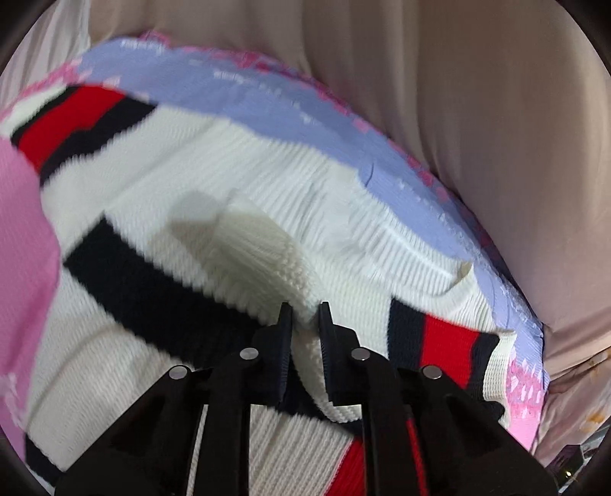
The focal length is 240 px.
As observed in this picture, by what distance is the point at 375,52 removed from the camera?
246 mm

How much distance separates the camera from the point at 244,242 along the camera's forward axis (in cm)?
13.9

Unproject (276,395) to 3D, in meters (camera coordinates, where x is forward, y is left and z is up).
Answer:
(0.064, 0.009, -0.048)

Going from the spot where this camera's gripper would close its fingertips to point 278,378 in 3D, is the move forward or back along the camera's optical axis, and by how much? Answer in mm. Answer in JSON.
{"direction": "back", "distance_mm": 61}

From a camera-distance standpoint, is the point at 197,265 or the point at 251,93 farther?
the point at 251,93

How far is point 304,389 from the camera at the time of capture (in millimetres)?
136

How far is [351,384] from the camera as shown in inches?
2.69

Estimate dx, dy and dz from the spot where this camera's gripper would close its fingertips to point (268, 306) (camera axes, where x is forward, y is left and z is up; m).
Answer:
(0.012, 0.023, -0.003)

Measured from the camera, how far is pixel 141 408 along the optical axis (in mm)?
46

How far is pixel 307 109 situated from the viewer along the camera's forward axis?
0.303 metres

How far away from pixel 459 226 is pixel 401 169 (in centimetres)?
14.8

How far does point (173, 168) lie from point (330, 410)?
8.40 inches

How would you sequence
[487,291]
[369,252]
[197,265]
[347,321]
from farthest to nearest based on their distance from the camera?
[487,291] → [369,252] → [347,321] → [197,265]

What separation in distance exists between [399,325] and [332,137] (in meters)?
0.242

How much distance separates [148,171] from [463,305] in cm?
35.6

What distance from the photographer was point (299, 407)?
0.130 m

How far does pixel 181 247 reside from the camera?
144 millimetres

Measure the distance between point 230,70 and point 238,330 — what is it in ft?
1.204

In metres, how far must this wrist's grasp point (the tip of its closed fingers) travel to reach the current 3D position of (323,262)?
0.058

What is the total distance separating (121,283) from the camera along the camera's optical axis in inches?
4.57

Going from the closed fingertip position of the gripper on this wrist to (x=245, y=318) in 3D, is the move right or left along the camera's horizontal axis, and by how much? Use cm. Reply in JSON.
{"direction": "left", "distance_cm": 3.9}

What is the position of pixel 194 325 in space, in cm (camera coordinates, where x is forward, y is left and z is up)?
(12.8, 6.9, -4.9)

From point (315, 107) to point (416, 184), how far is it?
20.1cm

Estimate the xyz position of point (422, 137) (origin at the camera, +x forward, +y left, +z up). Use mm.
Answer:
(330, -197, 184)

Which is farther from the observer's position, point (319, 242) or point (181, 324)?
point (319, 242)

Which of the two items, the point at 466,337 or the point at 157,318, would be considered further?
the point at 466,337

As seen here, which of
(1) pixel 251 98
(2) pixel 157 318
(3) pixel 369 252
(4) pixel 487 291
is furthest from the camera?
(4) pixel 487 291
